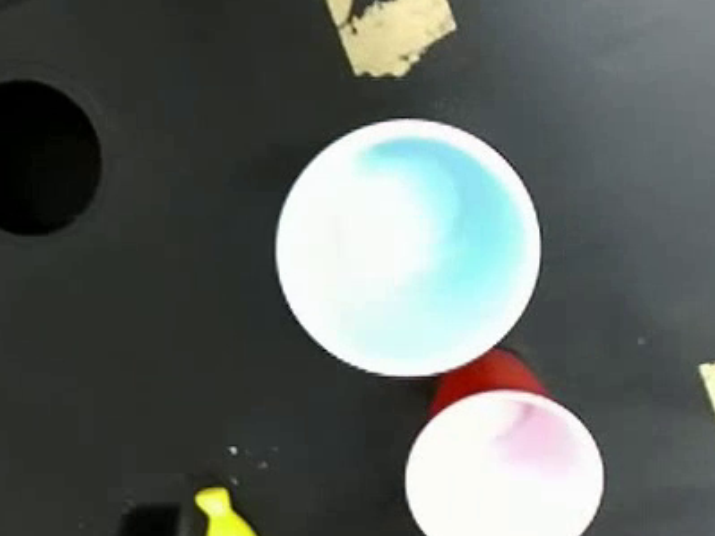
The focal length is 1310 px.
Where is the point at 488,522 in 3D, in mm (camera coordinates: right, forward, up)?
(55, 546, -107)

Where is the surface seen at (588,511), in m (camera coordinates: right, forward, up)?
(0.093, 0.528, -0.099)

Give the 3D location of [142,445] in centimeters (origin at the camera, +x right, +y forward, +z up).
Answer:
(-10.7, 64.3, -8.8)

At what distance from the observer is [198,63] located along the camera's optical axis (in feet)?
1.980

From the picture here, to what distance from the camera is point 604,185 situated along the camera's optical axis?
605mm

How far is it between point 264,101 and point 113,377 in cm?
15.3

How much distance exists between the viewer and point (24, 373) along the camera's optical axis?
64.0 centimetres

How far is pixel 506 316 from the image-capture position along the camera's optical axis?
0.495 metres

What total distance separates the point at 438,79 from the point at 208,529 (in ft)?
0.780

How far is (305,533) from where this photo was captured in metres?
0.647

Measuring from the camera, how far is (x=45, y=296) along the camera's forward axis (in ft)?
2.069

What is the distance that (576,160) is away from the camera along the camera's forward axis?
604 mm

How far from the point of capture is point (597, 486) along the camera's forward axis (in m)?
0.525

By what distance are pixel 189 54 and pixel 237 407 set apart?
16.8 cm

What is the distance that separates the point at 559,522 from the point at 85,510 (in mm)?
250

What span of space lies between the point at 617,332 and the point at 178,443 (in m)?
0.218

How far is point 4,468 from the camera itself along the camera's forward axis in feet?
2.134

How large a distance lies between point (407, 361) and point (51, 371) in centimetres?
21.5
